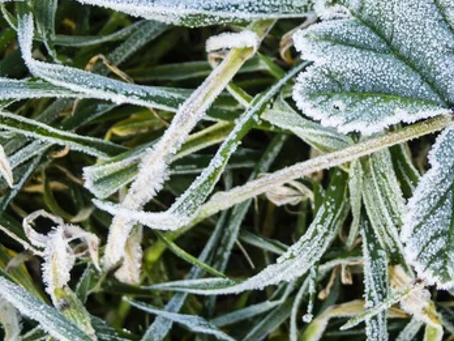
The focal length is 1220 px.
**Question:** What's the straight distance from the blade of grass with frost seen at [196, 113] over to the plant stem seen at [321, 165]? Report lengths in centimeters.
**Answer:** 2 centimeters.

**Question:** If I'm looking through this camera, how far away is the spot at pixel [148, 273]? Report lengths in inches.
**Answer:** 9 inches.

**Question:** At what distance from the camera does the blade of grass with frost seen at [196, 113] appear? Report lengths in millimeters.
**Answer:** 205 millimeters.

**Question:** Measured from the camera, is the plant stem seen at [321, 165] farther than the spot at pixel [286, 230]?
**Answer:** No.

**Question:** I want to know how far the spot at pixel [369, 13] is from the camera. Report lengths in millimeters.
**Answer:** 197 millimeters.

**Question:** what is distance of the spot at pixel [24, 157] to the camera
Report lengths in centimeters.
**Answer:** 22 centimeters.

